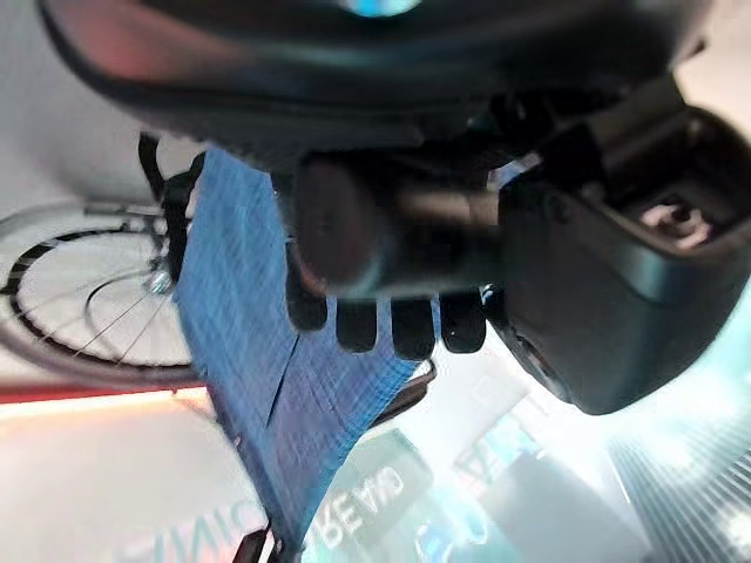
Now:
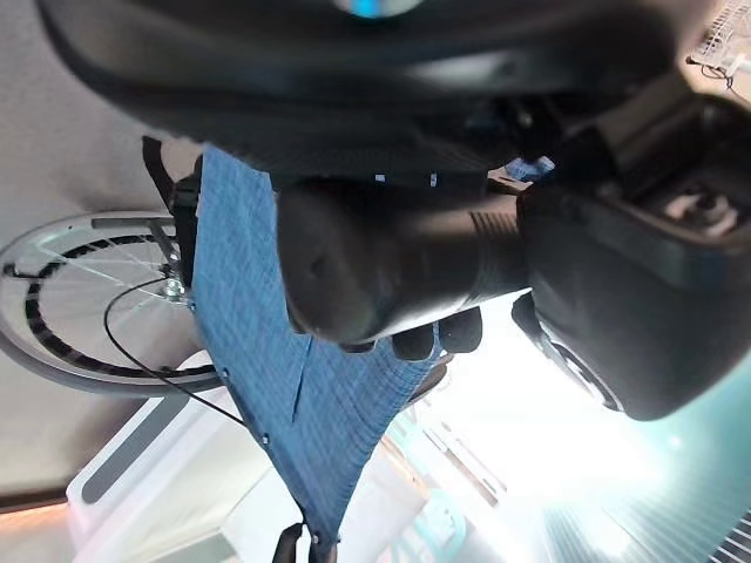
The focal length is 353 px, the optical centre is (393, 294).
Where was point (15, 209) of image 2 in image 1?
[3, 190]
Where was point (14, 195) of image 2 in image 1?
[3, 175]
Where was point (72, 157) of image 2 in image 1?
[65, 143]
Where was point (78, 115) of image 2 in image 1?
[75, 101]
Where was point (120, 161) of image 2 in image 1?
[114, 150]
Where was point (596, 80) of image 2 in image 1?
on the gripper
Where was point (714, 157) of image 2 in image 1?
on the gripper
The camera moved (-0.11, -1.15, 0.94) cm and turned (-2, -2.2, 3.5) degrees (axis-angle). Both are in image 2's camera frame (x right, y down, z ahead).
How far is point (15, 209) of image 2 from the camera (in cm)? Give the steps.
Same point in image 1: (3, 190)
Lens distortion: too large to triangulate
Estimated depth ≈ 60.4 cm
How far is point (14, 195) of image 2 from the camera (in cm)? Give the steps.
Same point in image 1: (3, 175)
Lens distortion: too large to triangulate
Estimated depth ≈ 59.0 cm
